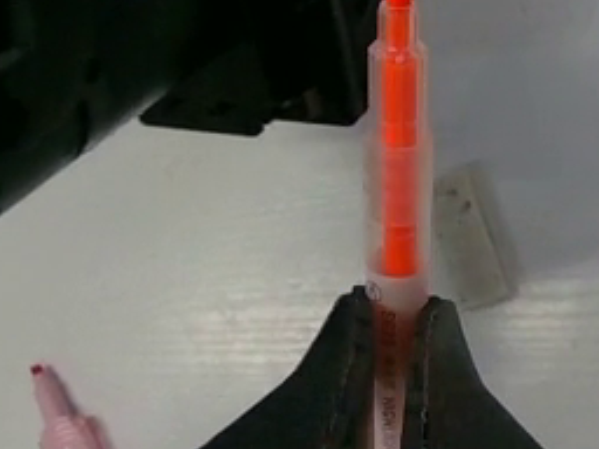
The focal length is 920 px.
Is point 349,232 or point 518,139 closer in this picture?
point 518,139

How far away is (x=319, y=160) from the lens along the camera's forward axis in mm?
403

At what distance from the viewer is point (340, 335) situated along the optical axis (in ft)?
0.402

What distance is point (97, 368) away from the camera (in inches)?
17.45

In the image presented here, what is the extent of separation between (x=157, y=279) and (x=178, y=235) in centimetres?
2.2

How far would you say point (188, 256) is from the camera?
16.86 inches

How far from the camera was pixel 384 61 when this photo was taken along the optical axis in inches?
4.91

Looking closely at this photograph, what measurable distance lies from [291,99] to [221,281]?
15.8 cm

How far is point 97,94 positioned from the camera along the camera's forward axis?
0.750 feet

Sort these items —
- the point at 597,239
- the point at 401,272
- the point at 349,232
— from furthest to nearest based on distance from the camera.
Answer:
the point at 349,232 > the point at 597,239 > the point at 401,272

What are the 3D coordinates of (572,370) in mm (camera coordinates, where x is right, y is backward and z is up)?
(103, -340, -56)

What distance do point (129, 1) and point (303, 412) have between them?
16.2 cm

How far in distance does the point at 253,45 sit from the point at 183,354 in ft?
0.639

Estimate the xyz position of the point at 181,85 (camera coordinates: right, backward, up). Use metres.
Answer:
(-0.035, -0.285, 0.042)

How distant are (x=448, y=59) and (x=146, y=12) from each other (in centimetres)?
17.6

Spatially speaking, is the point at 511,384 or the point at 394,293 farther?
the point at 511,384

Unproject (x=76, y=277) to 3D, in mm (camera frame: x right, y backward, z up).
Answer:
(-104, -457, -25)

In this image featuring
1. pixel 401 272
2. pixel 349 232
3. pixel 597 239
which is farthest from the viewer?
pixel 349 232

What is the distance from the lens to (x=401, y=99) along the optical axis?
12.5 cm

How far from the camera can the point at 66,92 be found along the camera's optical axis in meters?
0.216

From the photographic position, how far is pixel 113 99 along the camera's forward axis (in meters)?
0.235

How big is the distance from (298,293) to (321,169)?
0.054 metres
